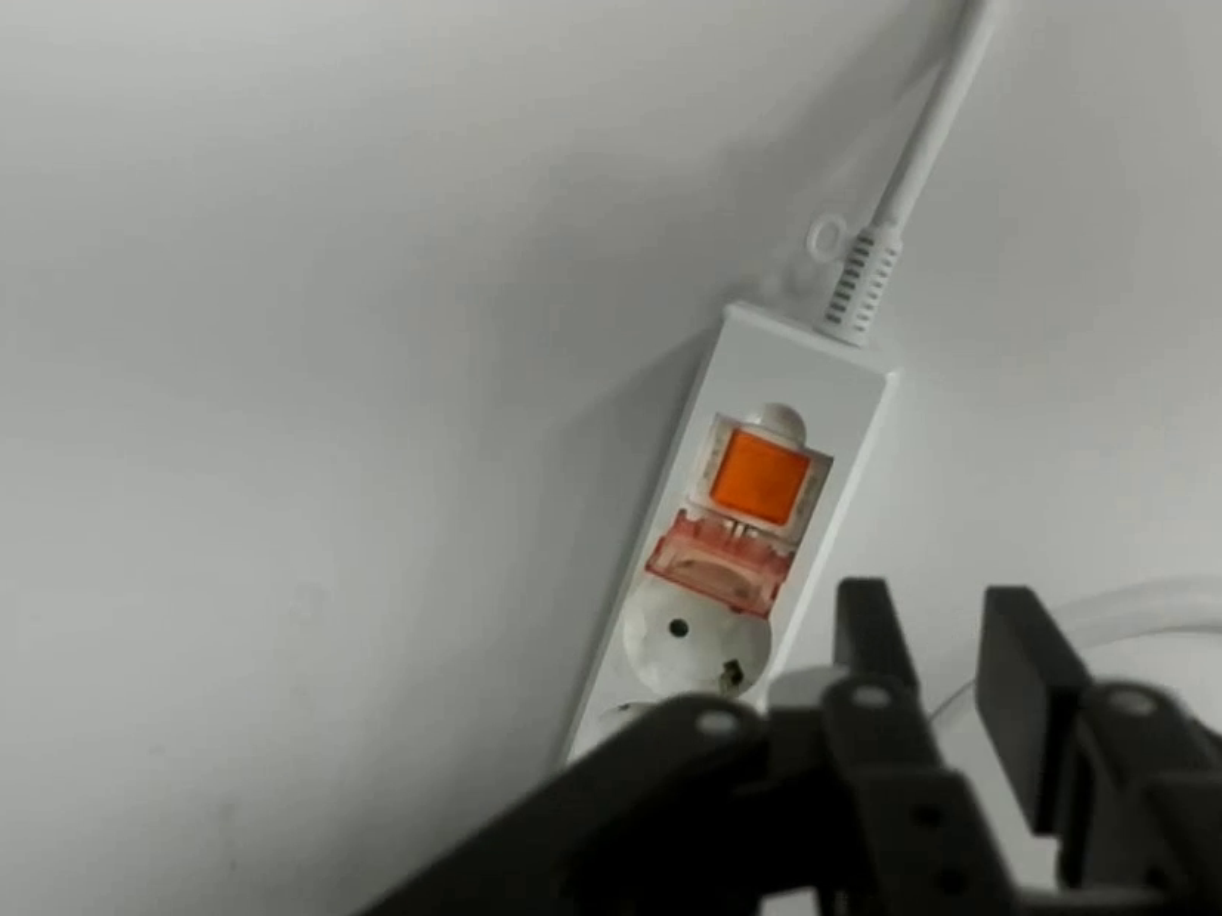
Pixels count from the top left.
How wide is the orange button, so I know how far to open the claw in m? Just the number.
0.022
